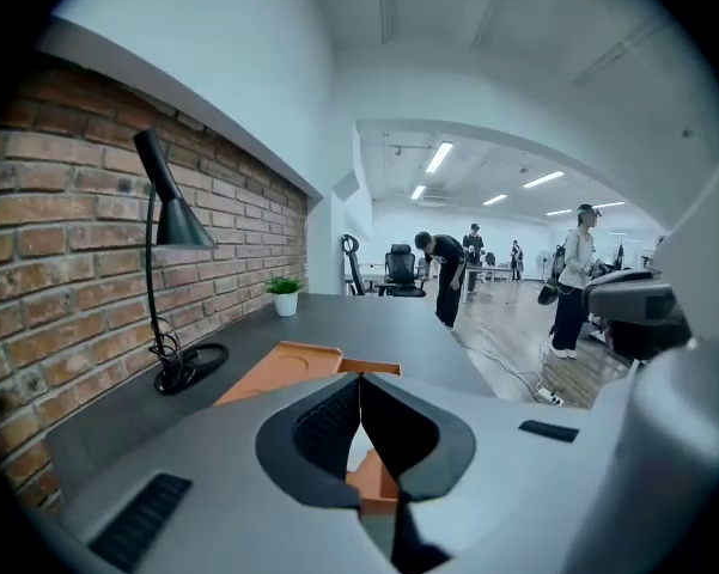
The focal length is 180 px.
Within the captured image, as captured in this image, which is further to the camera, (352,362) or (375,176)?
(375,176)

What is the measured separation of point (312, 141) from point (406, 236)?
409.8 cm

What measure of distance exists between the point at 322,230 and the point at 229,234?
31.20 inches

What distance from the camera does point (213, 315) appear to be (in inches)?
21.20

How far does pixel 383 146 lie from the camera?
2.874 meters

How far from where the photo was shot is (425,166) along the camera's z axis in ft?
11.591

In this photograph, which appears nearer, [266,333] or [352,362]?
[352,362]

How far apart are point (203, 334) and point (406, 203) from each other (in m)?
5.063

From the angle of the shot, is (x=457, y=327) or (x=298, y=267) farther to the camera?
(x=457, y=327)

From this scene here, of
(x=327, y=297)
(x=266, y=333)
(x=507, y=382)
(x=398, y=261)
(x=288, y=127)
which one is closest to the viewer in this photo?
(x=266, y=333)

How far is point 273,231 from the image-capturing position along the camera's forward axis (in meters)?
0.893

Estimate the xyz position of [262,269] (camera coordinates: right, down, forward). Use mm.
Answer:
(-475, -84, 825)

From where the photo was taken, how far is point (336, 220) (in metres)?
1.430

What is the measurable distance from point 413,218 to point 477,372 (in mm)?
4880

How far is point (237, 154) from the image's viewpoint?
0.549 metres

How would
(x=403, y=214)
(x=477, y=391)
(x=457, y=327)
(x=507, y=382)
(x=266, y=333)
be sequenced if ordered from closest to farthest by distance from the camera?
1. (x=477, y=391)
2. (x=266, y=333)
3. (x=507, y=382)
4. (x=457, y=327)
5. (x=403, y=214)

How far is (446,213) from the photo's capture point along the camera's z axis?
450.3 centimetres

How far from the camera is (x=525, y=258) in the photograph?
4291mm

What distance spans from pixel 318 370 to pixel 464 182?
5.537 m

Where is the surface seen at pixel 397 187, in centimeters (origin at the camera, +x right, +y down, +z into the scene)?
(103.8, -274.7, 449.5)

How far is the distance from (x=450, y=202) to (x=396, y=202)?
5.066 feet

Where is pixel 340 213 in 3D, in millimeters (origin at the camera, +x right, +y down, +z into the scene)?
(-172, -653, 1524)

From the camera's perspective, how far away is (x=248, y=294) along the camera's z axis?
0.728m
